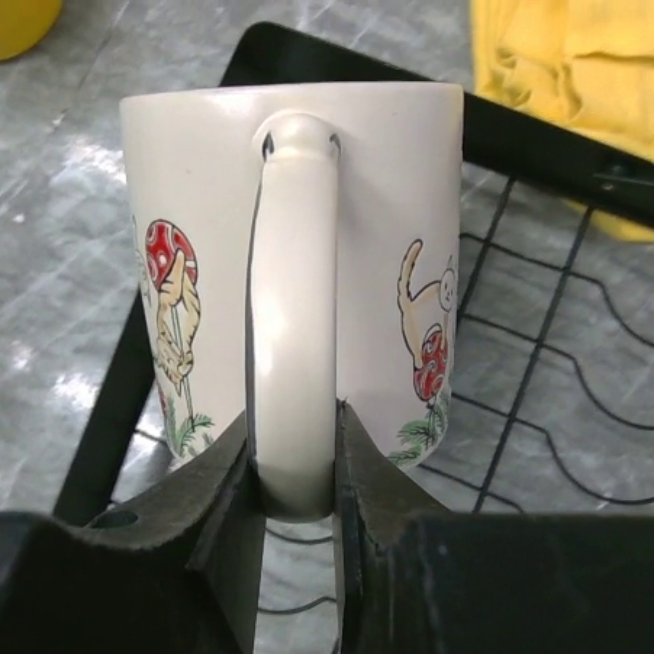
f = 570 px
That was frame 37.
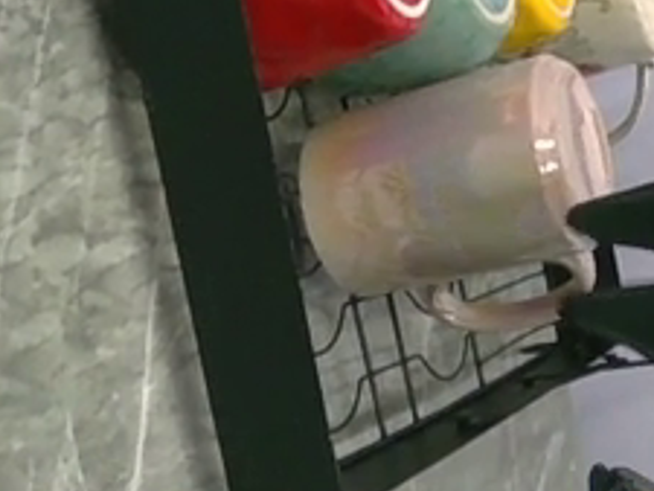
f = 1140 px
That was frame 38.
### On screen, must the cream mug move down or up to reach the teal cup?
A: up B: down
A

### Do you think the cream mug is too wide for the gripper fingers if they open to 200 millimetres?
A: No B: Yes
A

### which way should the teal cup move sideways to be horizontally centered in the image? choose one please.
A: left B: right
A

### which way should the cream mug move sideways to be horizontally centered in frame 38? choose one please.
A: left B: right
A

